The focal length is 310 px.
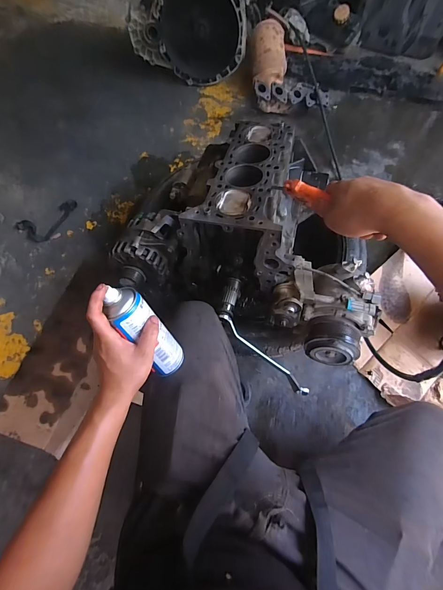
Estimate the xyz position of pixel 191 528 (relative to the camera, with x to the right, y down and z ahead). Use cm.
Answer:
(-3.6, 27.9, 37.4)

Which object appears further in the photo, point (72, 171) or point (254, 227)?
point (72, 171)

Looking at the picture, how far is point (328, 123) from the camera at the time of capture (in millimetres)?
1216

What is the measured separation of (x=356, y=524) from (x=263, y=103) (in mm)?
1264

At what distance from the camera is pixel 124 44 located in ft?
4.662

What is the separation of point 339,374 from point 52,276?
2.872 ft

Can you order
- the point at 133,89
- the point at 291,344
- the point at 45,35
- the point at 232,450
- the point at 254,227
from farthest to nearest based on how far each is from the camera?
the point at 45,35, the point at 133,89, the point at 291,344, the point at 254,227, the point at 232,450

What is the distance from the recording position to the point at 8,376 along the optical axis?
2.703ft

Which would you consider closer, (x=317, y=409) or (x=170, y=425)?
(x=170, y=425)

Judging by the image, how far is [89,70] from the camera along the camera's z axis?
1337 millimetres

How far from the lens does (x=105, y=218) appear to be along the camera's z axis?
1.028 meters

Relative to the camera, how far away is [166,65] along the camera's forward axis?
4.177 ft

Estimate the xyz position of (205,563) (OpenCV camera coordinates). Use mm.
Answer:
(-18, 309, 360)

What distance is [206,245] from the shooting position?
2.097 feet

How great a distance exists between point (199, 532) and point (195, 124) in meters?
1.277

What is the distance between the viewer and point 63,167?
112.0cm

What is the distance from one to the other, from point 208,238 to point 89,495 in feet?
1.476

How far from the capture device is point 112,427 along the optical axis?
1.382ft

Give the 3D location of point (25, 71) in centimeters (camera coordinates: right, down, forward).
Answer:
(-80.9, -92.0, 129.0)

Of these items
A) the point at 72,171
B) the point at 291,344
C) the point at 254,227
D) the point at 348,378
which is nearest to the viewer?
the point at 254,227

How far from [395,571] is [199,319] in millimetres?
460

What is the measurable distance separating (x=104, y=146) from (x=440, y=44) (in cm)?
159.6

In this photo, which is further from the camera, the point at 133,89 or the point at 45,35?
the point at 45,35
